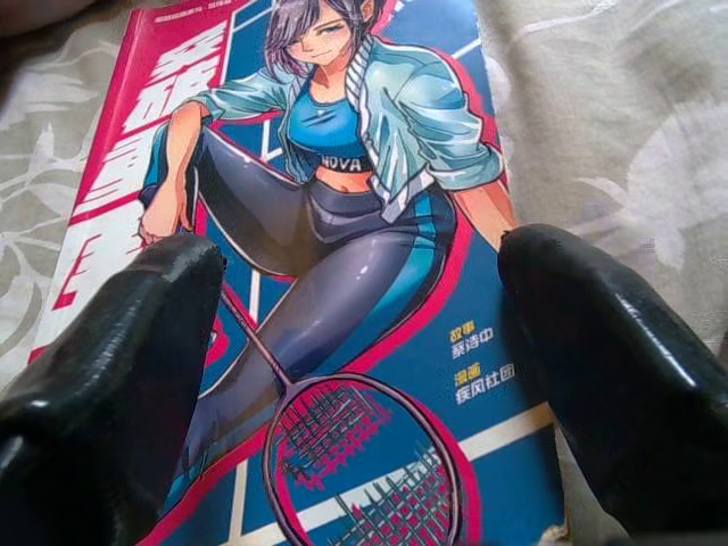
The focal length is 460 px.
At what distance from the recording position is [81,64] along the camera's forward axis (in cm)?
20.5

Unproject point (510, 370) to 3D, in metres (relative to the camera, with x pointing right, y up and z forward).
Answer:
(0.033, -0.023, 0.100)

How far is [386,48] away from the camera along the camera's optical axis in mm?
156

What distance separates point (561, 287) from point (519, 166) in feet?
0.191

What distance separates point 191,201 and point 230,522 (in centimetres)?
9.4

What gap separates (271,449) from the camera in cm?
10.6

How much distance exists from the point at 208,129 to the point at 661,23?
0.500 feet

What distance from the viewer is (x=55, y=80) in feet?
0.669

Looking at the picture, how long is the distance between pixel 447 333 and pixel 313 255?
0.043m

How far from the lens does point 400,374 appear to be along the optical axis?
0.106 metres

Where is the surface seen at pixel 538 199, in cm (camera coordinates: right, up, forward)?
(4.7, 1.7, 11.9)

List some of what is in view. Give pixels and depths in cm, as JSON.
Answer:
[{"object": "cover", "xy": [341, 205], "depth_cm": 13.1}]

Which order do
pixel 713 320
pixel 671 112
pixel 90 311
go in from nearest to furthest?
1. pixel 90 311
2. pixel 713 320
3. pixel 671 112

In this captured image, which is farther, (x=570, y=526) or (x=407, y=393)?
(x=407, y=393)

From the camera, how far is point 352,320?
0.114 meters

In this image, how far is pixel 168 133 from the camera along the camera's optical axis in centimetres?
16.6

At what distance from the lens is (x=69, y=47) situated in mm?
213

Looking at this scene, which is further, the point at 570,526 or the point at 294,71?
the point at 294,71
